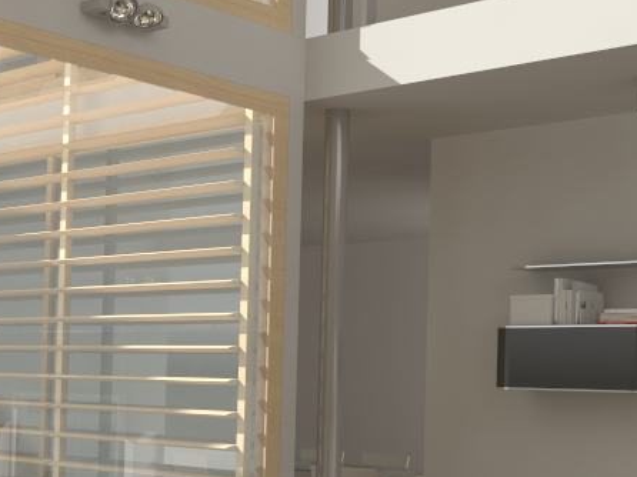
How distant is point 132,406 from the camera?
17.1 feet

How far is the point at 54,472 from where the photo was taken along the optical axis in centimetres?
490

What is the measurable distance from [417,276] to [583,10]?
6.64 metres

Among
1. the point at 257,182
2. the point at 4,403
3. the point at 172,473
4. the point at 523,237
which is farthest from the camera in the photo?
the point at 523,237

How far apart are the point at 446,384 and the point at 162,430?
196 cm

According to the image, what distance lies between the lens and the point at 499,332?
20.4ft

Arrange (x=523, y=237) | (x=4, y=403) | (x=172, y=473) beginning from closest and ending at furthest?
(x=4, y=403)
(x=172, y=473)
(x=523, y=237)

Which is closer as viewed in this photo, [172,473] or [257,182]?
[172,473]

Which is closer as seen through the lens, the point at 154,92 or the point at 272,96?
the point at 154,92

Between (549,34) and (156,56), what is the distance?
163 centimetres

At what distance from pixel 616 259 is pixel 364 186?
2799mm

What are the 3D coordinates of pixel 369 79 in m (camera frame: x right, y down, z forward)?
(0.23, -0.72, 5.88)

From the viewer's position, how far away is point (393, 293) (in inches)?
467

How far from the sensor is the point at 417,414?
11.5m

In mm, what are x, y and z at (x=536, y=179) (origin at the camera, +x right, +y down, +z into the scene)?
(1109, -297, 6525)

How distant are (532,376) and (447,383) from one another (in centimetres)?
76

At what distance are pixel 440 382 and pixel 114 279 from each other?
2.26 meters

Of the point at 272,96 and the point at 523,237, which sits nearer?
the point at 272,96

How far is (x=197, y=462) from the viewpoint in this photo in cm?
548

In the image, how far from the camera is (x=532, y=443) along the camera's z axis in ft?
20.9

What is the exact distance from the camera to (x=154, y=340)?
5336mm

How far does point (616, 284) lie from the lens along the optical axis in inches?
243

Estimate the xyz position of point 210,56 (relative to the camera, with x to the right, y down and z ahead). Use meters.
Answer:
(-0.48, -0.80, 5.68)
